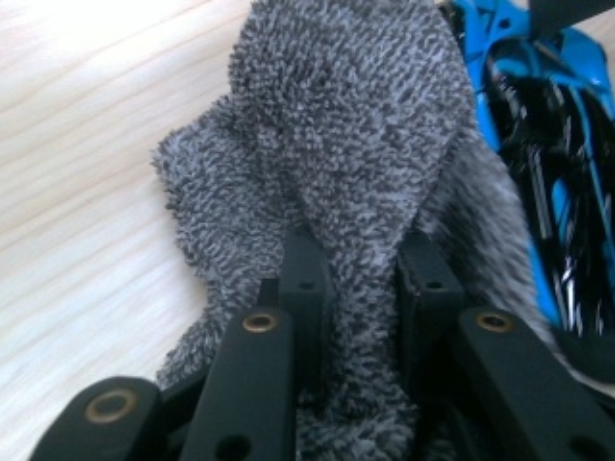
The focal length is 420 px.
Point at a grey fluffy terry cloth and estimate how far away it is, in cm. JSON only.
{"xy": [337, 148], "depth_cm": 7.9}
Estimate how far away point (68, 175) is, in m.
0.119
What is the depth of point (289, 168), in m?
0.086
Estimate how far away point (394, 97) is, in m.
0.080
